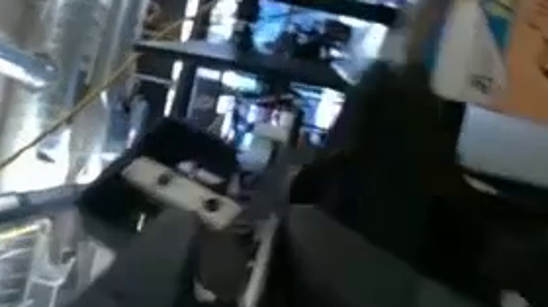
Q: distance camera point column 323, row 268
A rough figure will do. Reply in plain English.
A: 0.09m or so.
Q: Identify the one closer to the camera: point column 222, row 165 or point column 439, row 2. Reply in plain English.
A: Point column 222, row 165 is closer.
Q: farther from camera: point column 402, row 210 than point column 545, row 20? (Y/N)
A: N
